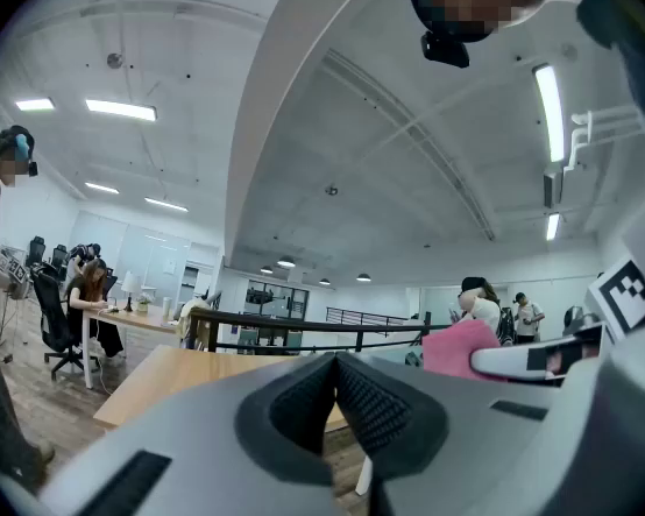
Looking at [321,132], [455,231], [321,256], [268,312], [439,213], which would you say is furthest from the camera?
[321,256]

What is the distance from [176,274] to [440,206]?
6.965m

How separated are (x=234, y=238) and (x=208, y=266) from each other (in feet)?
8.067

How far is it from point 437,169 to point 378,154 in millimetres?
918

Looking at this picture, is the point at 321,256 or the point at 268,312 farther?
the point at 321,256

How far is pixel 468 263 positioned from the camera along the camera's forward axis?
13.004ft

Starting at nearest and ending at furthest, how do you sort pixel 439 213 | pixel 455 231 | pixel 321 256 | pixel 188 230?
pixel 439 213 < pixel 455 231 < pixel 188 230 < pixel 321 256

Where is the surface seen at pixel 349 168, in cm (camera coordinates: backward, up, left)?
(-281.1, 154.4, -45.8)

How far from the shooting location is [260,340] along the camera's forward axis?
6.840m

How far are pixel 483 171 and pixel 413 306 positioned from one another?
4720 mm

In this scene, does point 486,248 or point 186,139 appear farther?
point 486,248

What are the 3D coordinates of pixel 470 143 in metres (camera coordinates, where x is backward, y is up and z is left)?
(-1.659, 1.548, -1.945)

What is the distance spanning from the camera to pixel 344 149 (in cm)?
249.3

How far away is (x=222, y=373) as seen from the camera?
72.7 cm

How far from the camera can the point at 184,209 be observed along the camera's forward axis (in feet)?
12.483

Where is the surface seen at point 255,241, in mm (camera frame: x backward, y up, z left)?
(-6128, 597, 2414)

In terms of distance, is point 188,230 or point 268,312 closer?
point 188,230

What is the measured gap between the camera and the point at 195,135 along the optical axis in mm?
2429

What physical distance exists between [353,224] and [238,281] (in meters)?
4.410

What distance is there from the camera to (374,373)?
0.072 metres

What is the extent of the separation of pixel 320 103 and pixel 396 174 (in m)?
1.667

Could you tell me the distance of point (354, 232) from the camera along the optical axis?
491.1 centimetres

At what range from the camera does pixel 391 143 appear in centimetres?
219.7
